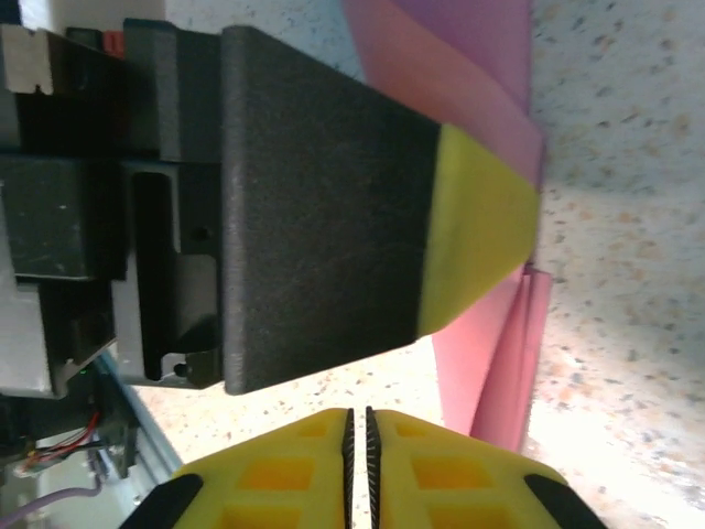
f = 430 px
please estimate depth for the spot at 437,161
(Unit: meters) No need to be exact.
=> 0.07
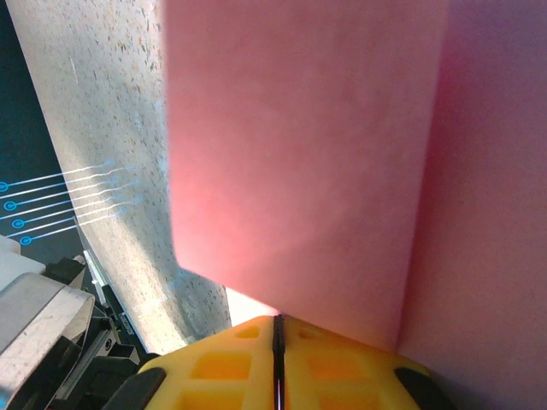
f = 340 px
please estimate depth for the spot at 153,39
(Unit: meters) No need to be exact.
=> 0.11
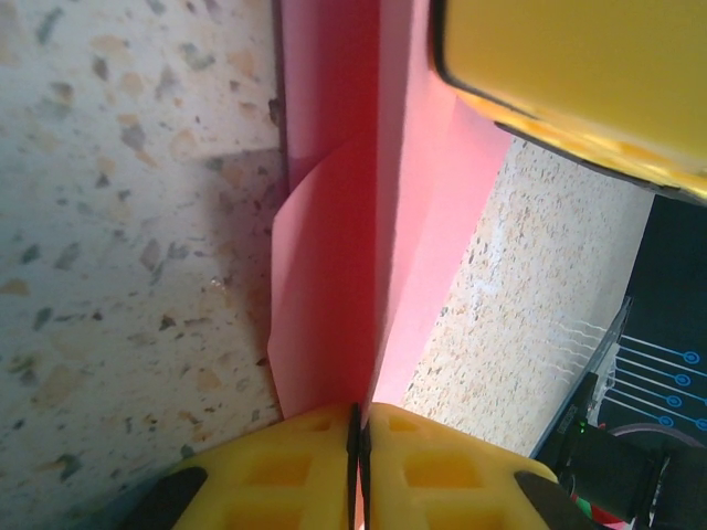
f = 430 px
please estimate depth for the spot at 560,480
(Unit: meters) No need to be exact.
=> 0.37
